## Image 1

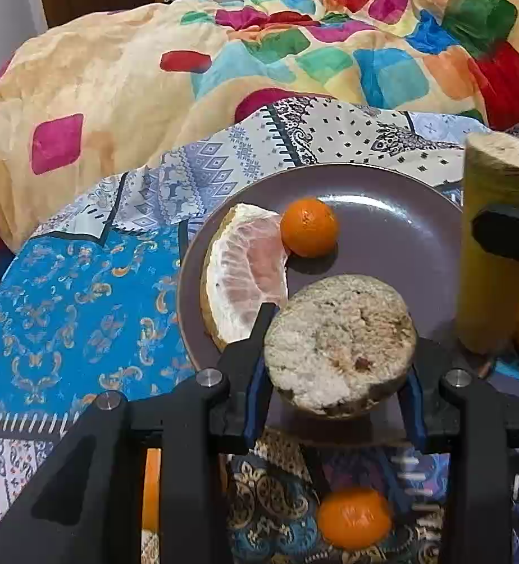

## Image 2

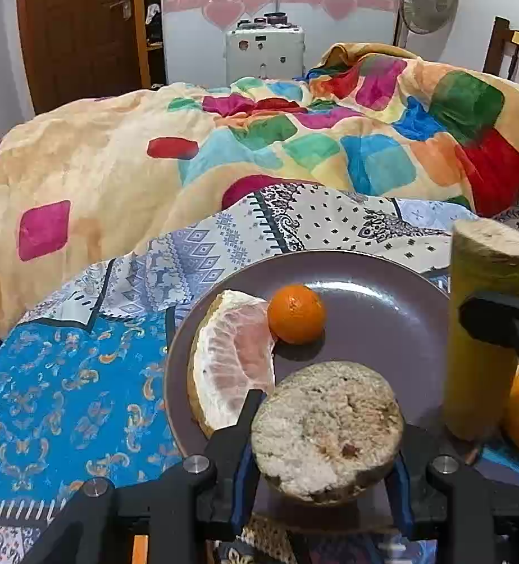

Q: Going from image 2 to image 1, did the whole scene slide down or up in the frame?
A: up
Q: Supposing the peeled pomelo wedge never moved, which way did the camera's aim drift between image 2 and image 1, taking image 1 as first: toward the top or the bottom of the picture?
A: the top
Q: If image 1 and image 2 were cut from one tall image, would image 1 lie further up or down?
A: down
